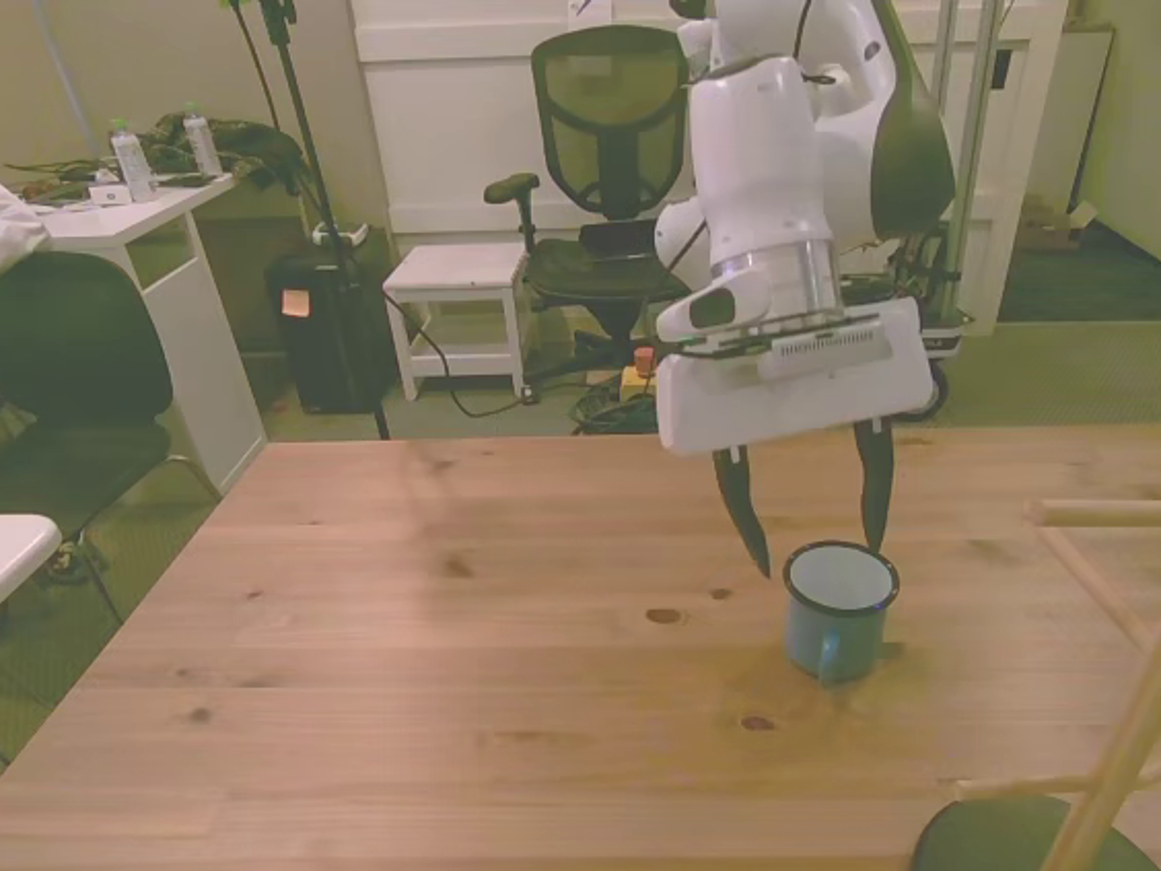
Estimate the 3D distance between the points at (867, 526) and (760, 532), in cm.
8.7
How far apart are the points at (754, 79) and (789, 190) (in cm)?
7.3
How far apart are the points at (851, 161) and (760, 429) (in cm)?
20.4
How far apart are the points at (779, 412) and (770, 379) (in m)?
0.024
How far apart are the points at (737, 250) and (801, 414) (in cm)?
12.1
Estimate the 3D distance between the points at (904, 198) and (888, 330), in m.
0.095
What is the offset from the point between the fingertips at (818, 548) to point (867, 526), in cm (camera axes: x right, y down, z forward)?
3.8, -1.7, 0.3
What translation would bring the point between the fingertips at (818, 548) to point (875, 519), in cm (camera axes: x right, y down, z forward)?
4.1, -2.2, -0.7
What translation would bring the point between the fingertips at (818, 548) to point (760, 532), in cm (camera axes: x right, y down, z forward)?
-4.6, -1.3, -2.0
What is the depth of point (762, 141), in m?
0.523
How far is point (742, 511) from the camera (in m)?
0.582
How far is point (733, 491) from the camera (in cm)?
58.1
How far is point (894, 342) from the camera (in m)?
0.577
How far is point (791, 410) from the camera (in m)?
0.568
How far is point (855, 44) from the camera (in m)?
0.645
